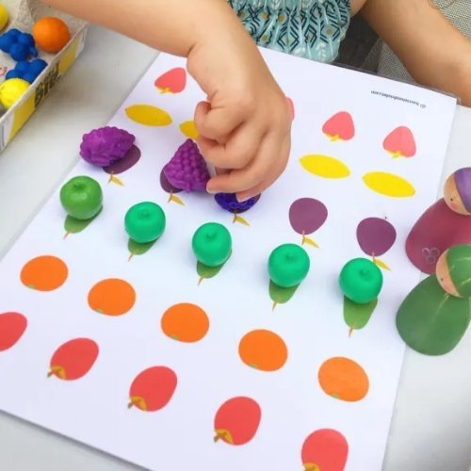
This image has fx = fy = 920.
Operator: Set the gripper width for the orange ball located at (51, 34): how wide is it in centimeters? Digits only.
Robot: 2.3
Operator: What distance separates the orange ball located at (51, 34) from the camera in centimeters? Digits only.
Robot: 57.4
